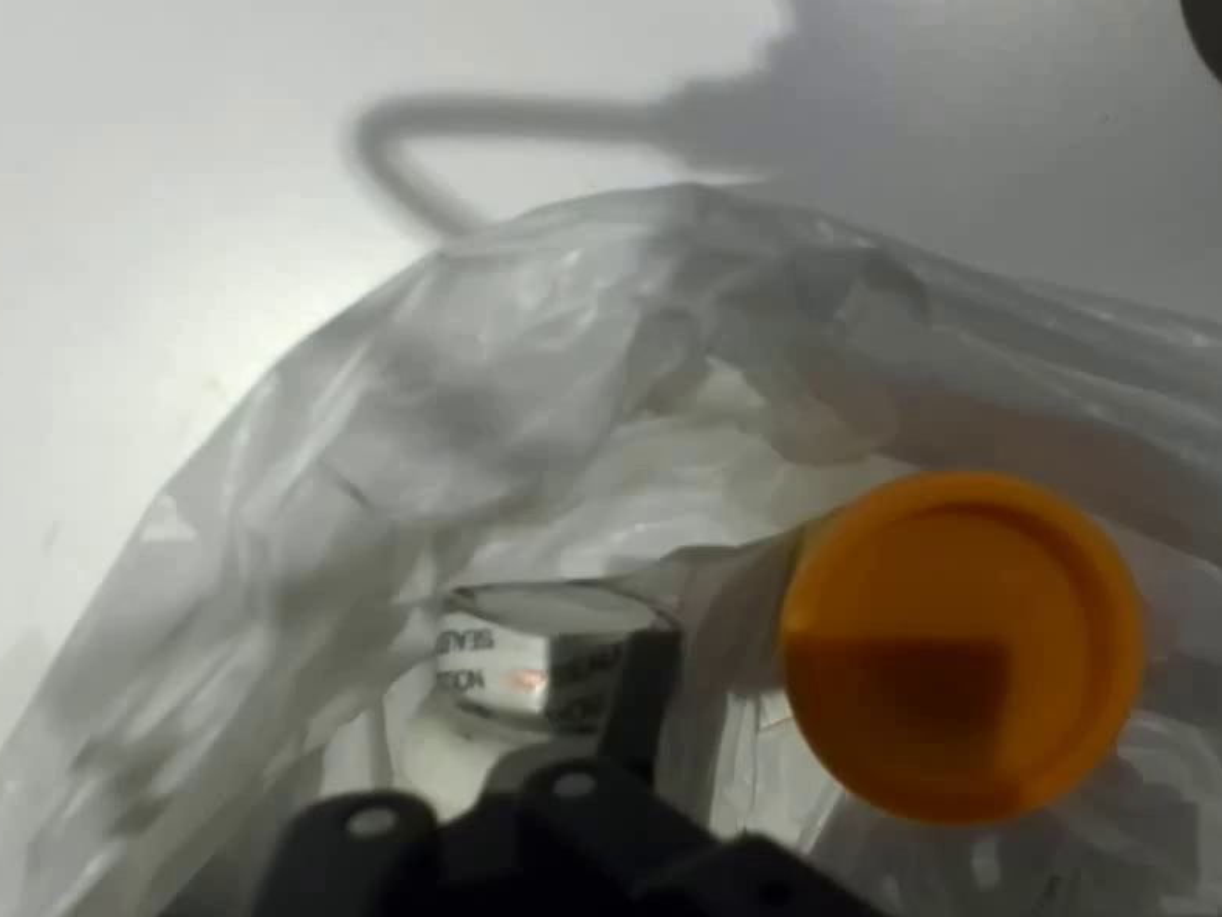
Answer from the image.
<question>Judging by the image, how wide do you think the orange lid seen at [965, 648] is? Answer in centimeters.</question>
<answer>5.1</answer>
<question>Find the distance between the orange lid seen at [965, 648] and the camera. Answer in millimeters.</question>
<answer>160</answer>
